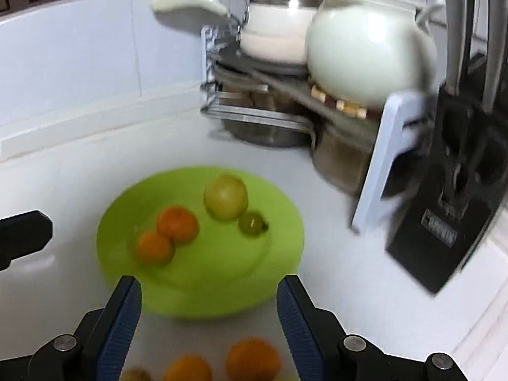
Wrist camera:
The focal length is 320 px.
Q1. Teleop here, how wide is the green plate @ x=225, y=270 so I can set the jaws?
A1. 21.6 centimeters.

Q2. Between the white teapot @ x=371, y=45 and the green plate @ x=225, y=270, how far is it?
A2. 26.1 centimeters.

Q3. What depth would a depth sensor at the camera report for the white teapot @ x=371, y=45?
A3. 24.7 centimeters.

